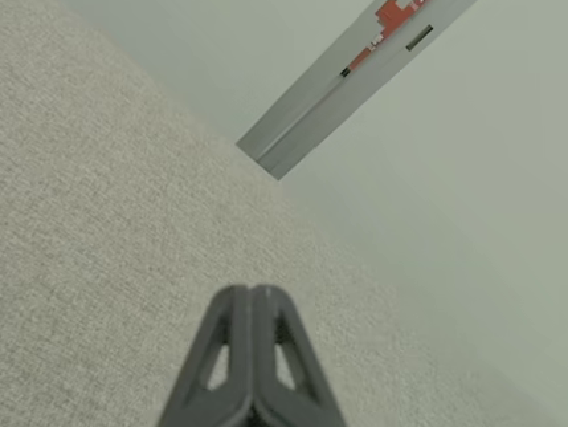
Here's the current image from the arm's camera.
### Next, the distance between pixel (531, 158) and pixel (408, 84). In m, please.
About 0.187 m.

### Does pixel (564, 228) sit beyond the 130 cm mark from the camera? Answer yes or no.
No.

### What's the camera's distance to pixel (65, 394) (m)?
About 0.220 m.

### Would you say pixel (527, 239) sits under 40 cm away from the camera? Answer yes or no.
No.

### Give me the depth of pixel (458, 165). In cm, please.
About 84.4 cm.

